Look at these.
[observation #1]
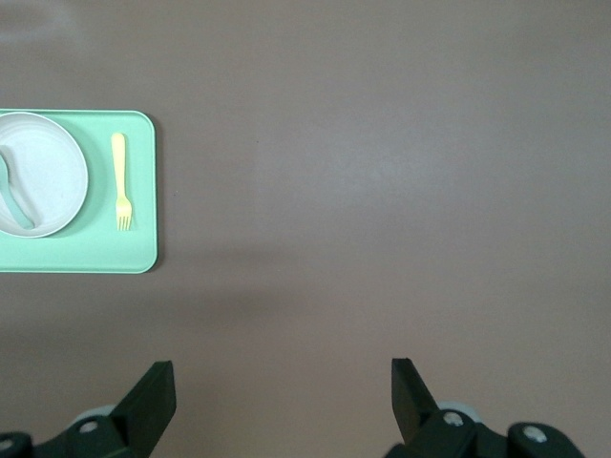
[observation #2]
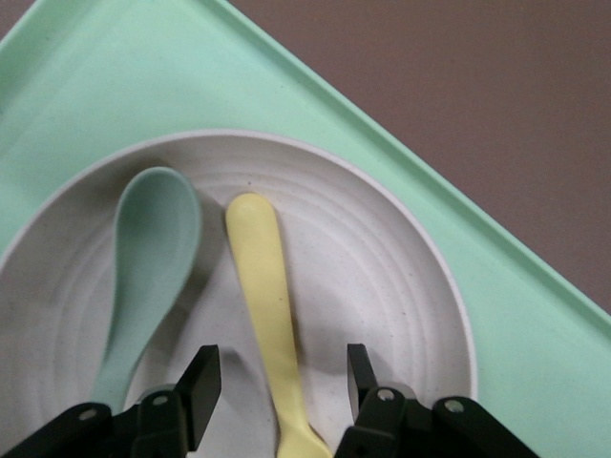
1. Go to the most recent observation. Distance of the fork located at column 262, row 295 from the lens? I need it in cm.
15.5 cm
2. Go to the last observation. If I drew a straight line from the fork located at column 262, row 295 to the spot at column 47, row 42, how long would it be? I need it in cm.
15.3 cm
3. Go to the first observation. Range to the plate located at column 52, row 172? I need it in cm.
60.1 cm
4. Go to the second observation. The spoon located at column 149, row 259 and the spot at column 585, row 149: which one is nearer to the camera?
The spoon located at column 149, row 259
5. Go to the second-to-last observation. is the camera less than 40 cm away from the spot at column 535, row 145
No
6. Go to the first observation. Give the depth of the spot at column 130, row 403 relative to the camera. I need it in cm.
11.6 cm
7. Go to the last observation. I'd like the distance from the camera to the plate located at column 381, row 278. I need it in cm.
16.8 cm
